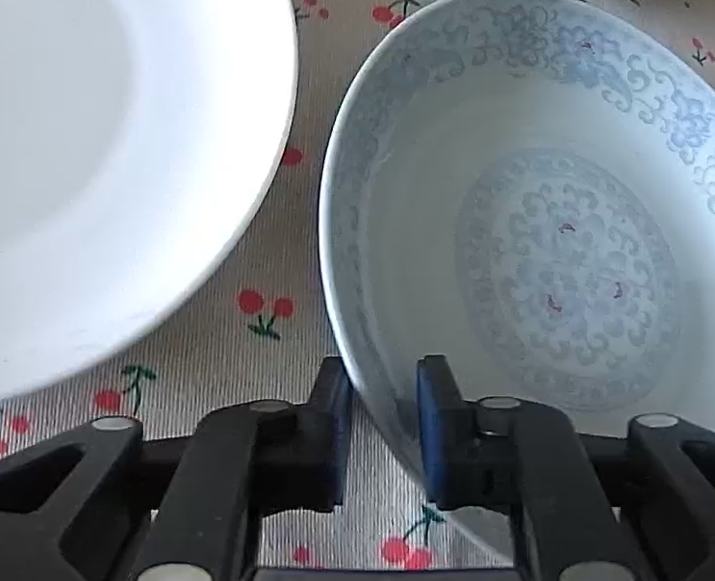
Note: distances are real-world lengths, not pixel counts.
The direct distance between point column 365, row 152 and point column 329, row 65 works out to 42 mm.
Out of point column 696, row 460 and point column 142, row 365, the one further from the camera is point column 142, row 365.
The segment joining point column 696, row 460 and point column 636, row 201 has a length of 146 mm.
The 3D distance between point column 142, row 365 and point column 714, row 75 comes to 259 mm.
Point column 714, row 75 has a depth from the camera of 274 mm.
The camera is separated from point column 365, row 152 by 173 mm.
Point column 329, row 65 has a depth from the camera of 200 mm.
